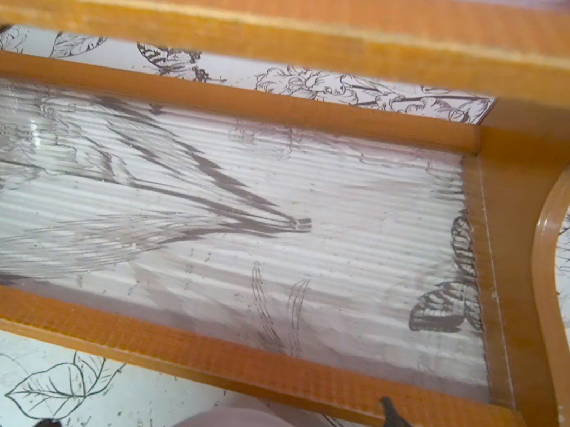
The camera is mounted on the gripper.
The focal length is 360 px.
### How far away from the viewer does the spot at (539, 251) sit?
204 millimeters

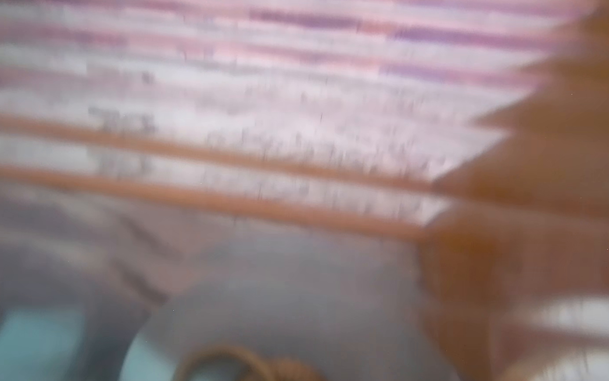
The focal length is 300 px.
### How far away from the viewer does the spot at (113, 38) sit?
288 millimeters

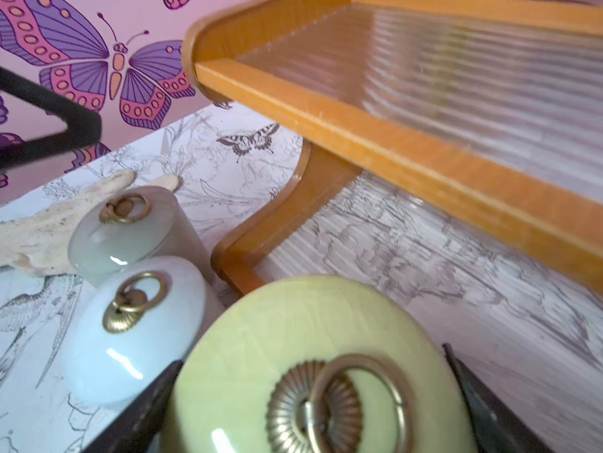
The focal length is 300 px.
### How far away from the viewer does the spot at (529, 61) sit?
124 millimeters

